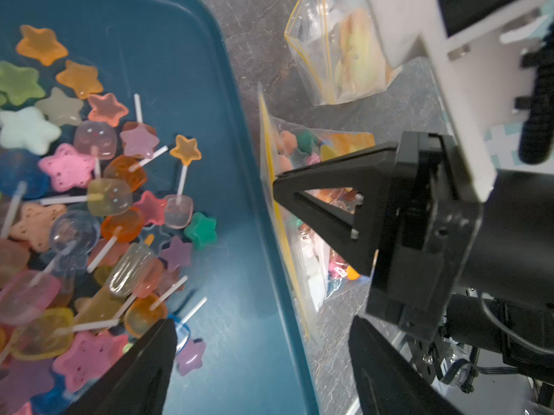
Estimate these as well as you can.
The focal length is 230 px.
Query: i need the depth for the surface at (255, 315)
[inches] Answer in JSON.
Result: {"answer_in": 8.4}
Query: i need the depth for the surface at (141, 187)
[inches] Answer in JSON.
Result: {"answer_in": 6.5}
Query: i need the depth for the surface at (137, 261)
[inches] Answer in JSON.
Result: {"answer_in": 6.2}
Query: i need the depth for the surface at (26, 332)
[inches] Answer in JSON.
Result: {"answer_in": 4.8}
Query: i need the depth for the surface at (12, 233)
[inches] Answer in JSON.
Result: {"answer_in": 4.7}
Query: i need the depth for the surface at (92, 79)
[inches] Answer in JSON.
Result: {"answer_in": 5.9}
